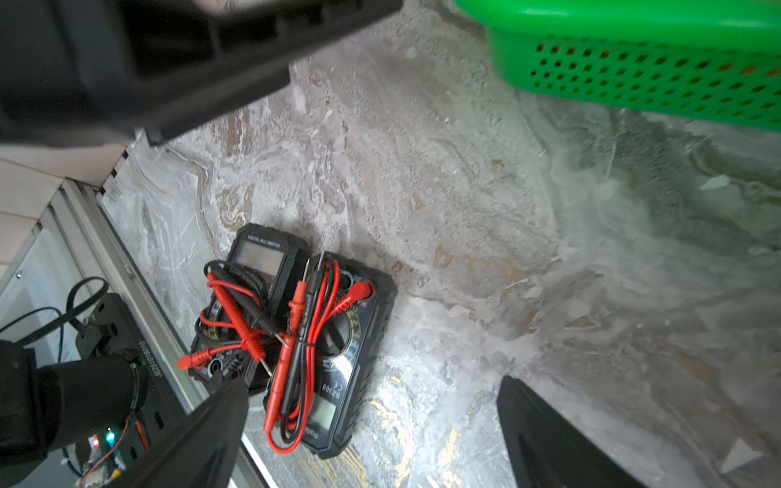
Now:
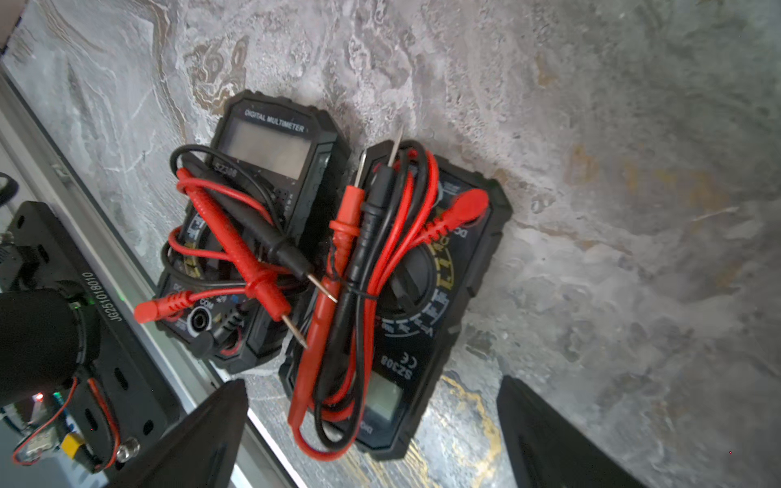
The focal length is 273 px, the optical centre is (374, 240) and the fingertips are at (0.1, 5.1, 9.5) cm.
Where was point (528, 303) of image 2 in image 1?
[420, 346]
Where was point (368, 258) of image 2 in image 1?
[307, 323]
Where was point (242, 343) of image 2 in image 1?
[240, 380]
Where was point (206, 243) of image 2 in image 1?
[221, 317]
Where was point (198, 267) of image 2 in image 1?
[216, 333]
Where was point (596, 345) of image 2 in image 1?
[462, 372]
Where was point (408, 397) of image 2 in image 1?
[339, 412]
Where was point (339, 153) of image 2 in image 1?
[301, 258]
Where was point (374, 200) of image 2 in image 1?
[309, 289]
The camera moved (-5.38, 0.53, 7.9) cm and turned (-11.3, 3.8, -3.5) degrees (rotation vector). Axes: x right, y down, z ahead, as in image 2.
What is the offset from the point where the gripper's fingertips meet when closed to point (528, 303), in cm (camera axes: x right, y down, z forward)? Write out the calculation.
Match in image 1: (420, 346)
Lens distortion: small
Without the rotation = (420, 346) rotated by (11.3, -3.8, 3.5) degrees = (395, 289)
Parallax in x = 395 − 528 = -133 px
Pixels from centre = 395 − 374 = 21 px
Depth = (focal length × move right − pixels from centre × move ahead) ÷ parallax = (273 × (-5.38) − 21 × 7.9) ÷ (-133) = (-1468.74 − 165.9) ÷ (-133) = -1634.64 ÷ (-133) = 12.3 cm
Right of the camera ≈ 7.0 cm
Down from the camera ≈ 2.7 cm
Offset = (right, down, depth) − fingertips = (7.0, 2.7, 12.3) − (0.1, 5.1, 9.5) = (6.9, -2.4, 2.8) cm
If I closed now, would that point be between the fingertips? no
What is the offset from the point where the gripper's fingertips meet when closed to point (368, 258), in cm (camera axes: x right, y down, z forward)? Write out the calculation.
Match in image 1: (307, 323)
Lens distortion: small
Without the rotation = (307, 323) rotated by (11.3, -3.8, 3.5) degrees = (287, 263)
Parallax in x = 287 − 368 = -81 px
Pixels from centre = 287 − 374 = -87 px
Depth = (focal length × move right − pixels from centre × move ahead) ÷ parallax = (273 × (-5.38) − (-87) × 7.9) ÷ (-81) = (-1468.74 − (-687.3)) ÷ (-81) = -781.44 ÷ (-81) = 9.6 cm
Right of the camera = (x − centre x) × depth ÷ focal length = (368 − 374) × 9.6 ÷ 273 = -0.2 cm
Down from the camera = (y − centre y) × depth ÷ focal length = (258 − 240) × 9.6 ÷ 273 = 0.6 cm
Offset = (right, down, depth) − fingertips = (-0.2, 0.6, 9.6) − (0.1, 5.1, 9.5) = (-0.3, -4.5, 0.1) cm
If I closed now, would that point be between the fingertips? no
